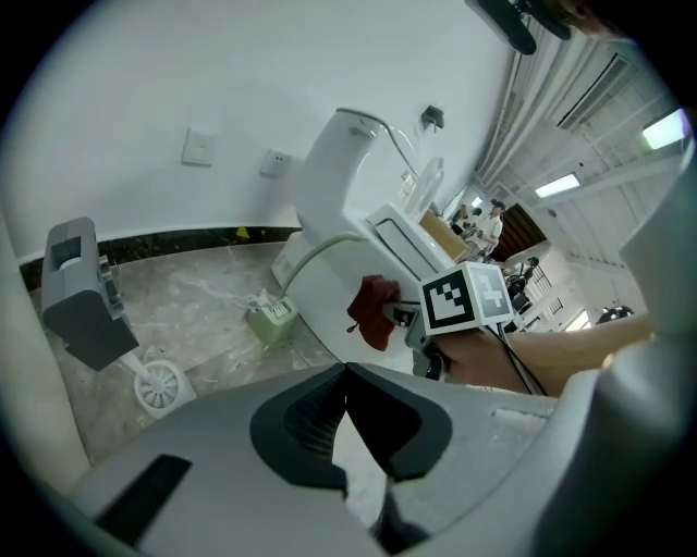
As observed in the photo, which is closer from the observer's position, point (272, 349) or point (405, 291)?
point (405, 291)

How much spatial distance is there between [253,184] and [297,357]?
596 millimetres

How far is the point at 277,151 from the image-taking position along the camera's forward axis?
43.9 centimetres

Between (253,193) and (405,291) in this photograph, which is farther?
(253,193)

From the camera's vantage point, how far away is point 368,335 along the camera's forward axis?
1.020 ft

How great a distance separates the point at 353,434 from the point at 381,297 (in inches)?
18.22

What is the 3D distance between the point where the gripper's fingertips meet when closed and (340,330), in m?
0.414

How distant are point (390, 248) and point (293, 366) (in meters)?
0.419

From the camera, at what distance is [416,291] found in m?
0.303

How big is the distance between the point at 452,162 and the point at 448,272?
2535 mm

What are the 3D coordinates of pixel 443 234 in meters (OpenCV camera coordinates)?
(0.988, -0.497, 1.557)

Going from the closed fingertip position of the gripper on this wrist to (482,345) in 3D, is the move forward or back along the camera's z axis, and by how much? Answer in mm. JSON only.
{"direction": "forward", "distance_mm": 26}

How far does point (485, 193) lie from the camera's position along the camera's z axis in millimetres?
3617

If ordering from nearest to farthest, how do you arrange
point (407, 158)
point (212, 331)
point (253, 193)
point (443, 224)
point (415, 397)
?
point (415, 397) < point (212, 331) < point (407, 158) < point (253, 193) < point (443, 224)

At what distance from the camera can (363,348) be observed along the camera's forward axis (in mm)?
494

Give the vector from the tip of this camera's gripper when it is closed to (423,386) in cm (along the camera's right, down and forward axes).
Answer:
(2.9, 0.0, -3.9)

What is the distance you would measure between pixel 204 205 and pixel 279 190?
0.927ft

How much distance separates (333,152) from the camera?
339 mm

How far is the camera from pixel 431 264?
0.928 ft

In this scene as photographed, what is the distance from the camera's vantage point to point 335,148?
333 millimetres

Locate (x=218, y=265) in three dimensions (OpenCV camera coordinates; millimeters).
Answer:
(-471, -57, 502)

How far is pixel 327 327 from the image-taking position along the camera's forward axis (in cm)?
53.1

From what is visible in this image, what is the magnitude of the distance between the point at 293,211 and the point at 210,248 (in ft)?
1.283

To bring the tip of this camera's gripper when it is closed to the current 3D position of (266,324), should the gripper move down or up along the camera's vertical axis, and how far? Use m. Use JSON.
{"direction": "down", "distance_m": 0.059}

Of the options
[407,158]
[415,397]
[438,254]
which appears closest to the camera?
[415,397]

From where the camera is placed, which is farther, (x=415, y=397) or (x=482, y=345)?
(x=482, y=345)

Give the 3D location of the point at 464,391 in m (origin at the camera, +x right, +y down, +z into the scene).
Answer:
(0.056, 0.053, 0.062)
